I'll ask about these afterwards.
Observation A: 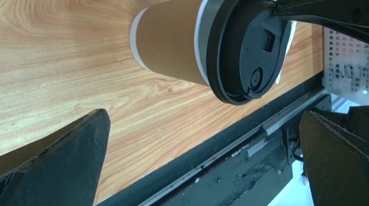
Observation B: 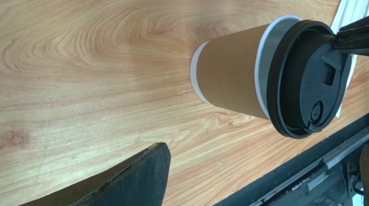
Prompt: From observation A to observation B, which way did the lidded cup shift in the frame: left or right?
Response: Right.

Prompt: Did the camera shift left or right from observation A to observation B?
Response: Left.

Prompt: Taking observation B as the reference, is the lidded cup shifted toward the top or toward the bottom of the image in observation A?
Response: Toward the top.

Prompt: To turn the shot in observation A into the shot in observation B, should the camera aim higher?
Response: Yes.

